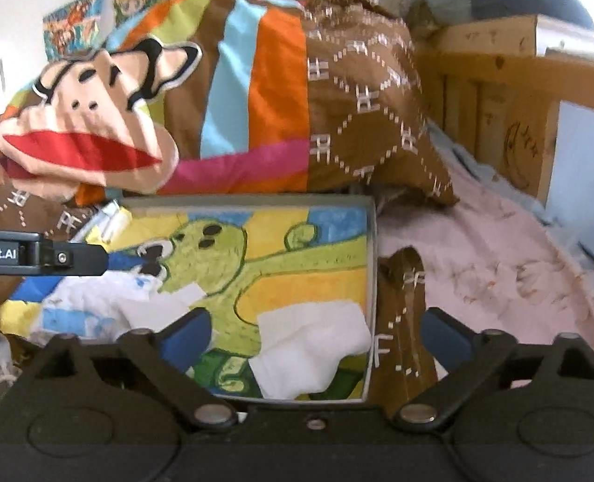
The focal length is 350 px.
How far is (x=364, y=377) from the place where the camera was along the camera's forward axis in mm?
212

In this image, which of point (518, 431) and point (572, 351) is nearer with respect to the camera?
point (518, 431)

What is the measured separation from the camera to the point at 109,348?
0.257 ft

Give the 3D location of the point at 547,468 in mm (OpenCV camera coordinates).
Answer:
(38, 36, 34)

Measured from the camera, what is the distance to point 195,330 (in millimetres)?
117

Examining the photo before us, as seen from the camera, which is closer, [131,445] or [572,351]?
[131,445]

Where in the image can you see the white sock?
(312, 345)

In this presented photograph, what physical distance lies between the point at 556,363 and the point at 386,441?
4.7 centimetres

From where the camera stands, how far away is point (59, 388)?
54 millimetres

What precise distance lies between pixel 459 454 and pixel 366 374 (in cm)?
18.3

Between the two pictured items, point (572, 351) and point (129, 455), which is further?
point (572, 351)

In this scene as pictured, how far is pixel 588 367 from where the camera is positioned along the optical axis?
5.8 centimetres

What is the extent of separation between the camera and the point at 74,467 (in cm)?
3.8

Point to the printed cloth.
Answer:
[88, 303]

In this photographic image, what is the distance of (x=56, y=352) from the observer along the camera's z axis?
71mm

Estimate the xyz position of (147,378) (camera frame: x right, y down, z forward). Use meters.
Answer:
(-0.032, 0.029, 0.065)

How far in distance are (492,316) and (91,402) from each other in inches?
10.84

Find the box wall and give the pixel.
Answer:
(373, 275)

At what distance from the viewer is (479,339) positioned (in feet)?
0.29
